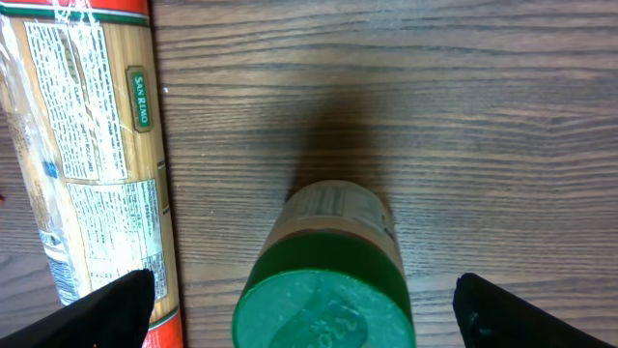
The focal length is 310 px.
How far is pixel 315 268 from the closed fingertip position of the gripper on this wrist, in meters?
0.006

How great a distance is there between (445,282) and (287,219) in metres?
0.112

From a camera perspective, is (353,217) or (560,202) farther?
(560,202)

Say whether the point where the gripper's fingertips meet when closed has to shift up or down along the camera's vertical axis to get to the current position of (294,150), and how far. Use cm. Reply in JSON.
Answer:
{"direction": "up", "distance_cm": 4.7}

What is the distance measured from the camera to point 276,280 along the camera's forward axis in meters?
0.099

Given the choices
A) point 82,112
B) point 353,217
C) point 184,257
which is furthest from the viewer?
point 184,257

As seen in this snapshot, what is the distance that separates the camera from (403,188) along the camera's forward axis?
0.171m

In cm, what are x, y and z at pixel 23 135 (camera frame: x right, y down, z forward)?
(-14.6, -1.9, 16.0)

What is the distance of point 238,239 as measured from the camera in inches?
7.85

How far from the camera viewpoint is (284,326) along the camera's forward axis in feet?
0.339

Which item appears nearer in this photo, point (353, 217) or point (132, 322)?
point (132, 322)

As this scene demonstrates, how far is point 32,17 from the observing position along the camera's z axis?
0.444 ft

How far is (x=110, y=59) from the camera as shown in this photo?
146mm

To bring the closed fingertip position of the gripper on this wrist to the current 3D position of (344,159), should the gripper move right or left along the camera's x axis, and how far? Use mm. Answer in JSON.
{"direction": "right", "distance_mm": 21}

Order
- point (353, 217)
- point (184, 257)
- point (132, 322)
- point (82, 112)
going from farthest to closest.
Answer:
point (184, 257) > point (82, 112) > point (353, 217) > point (132, 322)

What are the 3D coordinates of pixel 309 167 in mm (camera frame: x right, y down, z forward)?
(2, -3, 176)

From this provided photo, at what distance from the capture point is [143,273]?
9.1 cm

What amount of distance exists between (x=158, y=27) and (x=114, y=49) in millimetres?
29

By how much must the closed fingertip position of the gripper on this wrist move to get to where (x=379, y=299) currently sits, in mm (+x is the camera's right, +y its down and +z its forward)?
(22, 4, 0)

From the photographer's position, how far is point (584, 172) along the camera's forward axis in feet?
0.504

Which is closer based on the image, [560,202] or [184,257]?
[560,202]

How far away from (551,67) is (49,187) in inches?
10.20

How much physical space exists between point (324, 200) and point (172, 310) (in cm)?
14.3

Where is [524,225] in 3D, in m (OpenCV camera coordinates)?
(0.117, 0.028, 0.167)

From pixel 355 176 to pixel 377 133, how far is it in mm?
26

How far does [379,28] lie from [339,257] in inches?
4.30

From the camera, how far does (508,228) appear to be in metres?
0.169
